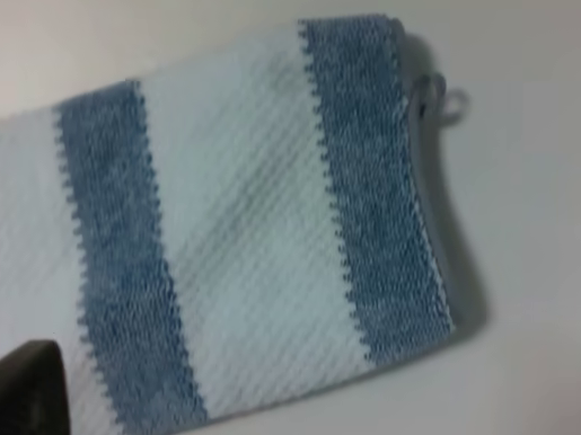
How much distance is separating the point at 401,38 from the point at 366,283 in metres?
0.125

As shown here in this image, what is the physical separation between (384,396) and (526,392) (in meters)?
0.077

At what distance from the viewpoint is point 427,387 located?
1.245 ft

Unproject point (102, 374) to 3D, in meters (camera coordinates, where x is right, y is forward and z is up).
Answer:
(-0.096, 0.359, -0.081)

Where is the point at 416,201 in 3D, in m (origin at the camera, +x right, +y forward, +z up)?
(0.064, 0.345, 0.008)

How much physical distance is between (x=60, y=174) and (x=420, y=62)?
0.657 feet

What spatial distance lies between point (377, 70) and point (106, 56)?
15.1 cm

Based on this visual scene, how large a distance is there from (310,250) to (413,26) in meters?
0.136

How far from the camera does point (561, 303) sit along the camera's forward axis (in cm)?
37.3

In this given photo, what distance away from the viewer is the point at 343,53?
1.128 ft

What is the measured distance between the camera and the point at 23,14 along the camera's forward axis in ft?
1.269

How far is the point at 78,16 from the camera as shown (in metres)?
0.384

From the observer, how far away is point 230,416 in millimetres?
387

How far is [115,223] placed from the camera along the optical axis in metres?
0.358

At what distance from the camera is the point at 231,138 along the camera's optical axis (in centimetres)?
34.5

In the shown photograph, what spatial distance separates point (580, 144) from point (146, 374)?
0.259m

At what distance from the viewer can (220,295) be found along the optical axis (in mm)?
355

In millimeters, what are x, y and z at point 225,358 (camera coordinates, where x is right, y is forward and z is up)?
(-33, 354, -73)
